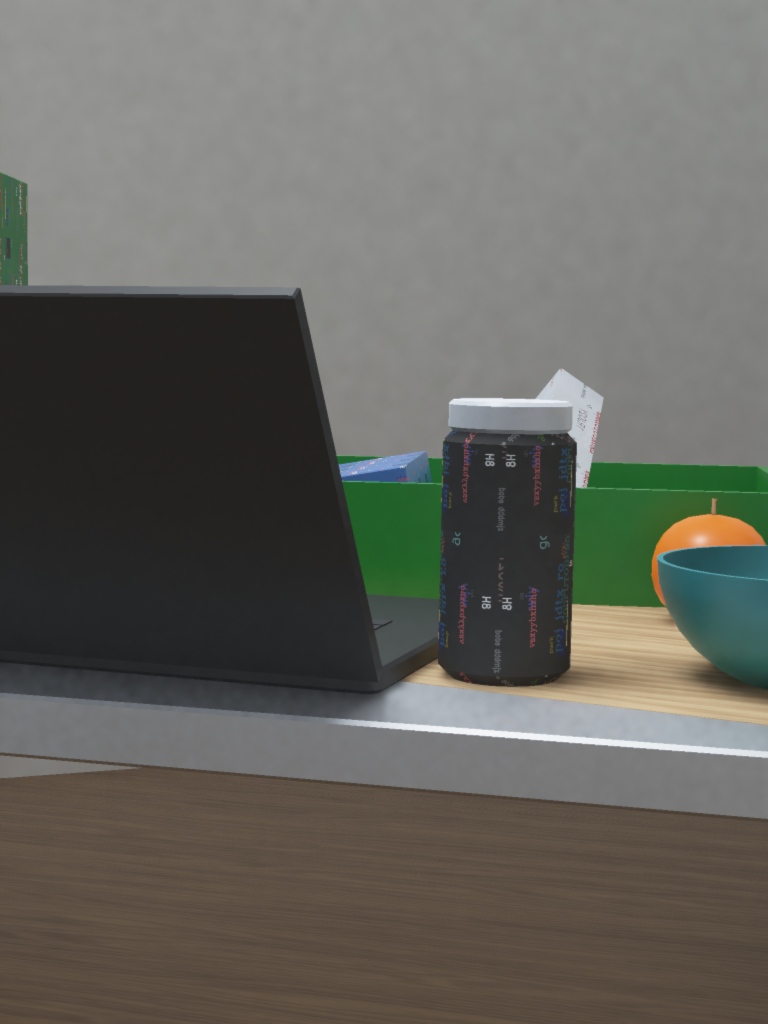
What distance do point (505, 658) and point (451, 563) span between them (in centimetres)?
5.3

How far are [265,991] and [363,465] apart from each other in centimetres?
162.0

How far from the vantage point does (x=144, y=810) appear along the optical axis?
142.84 inches

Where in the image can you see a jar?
(507, 542)

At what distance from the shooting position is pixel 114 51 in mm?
3801

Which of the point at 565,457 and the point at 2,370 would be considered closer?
the point at 2,370

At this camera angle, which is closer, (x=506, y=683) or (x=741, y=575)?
(x=506, y=683)

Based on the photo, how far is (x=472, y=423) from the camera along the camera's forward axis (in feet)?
2.636

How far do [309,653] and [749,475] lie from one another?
621mm

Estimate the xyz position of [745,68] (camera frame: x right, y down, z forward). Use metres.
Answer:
(0.944, -1.158, 4.386)

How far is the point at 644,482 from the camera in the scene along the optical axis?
1.317 meters

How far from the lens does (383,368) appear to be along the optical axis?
13.479 feet

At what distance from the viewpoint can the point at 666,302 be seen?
437.1cm

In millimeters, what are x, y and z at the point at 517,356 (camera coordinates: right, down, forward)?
(337, -392, 4234)

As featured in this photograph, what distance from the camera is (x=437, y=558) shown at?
108.6 cm

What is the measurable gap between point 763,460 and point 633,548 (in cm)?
356.3

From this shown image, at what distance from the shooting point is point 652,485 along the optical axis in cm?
131.7

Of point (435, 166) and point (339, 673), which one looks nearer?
point (339, 673)
